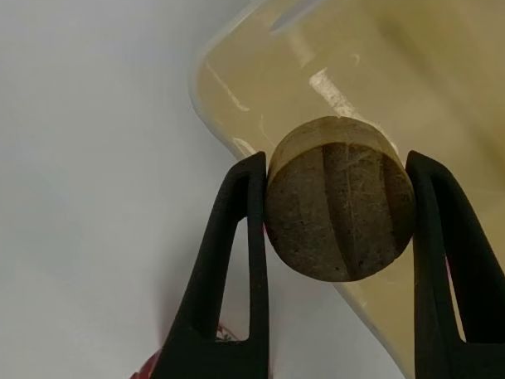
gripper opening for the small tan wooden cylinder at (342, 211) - 31 mm
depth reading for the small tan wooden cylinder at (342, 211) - 111 mm
